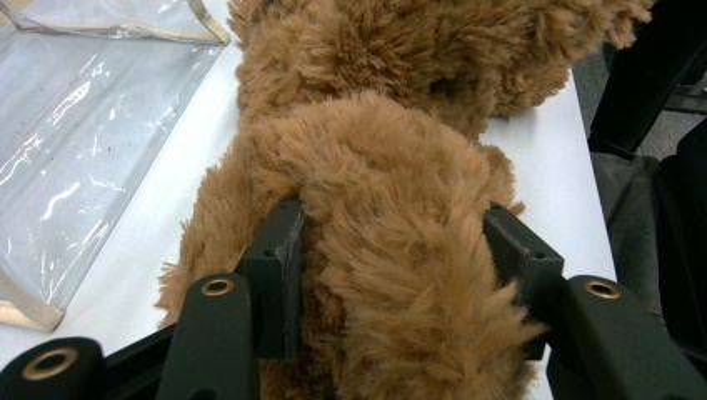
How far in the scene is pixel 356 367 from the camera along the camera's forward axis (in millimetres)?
79

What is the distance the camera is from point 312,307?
8.9 centimetres

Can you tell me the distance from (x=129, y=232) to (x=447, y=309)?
0.21 meters

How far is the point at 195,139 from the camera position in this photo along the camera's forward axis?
0.833ft

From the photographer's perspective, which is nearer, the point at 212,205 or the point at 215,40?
the point at 212,205

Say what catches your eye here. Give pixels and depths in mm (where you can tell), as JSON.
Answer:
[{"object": "brown plush bear", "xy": [392, 209], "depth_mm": 87}, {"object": "clear bag", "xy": [75, 150]}]

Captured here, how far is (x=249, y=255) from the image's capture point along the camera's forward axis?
74mm

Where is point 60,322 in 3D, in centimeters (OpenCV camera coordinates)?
(-15.5, 6.5, 18.9)

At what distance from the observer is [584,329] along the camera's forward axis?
0.06 meters

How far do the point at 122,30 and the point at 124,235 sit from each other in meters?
0.21

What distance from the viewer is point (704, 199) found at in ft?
0.88

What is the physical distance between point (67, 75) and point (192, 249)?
0.949 ft

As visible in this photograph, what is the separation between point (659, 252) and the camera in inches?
11.00

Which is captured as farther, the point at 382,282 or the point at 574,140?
the point at 574,140

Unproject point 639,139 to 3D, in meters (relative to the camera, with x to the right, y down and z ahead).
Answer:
(0.391, -0.084, 0.491)

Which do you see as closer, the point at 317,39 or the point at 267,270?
the point at 267,270

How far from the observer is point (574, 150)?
0.770 feet

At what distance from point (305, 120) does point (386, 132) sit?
1.09 inches
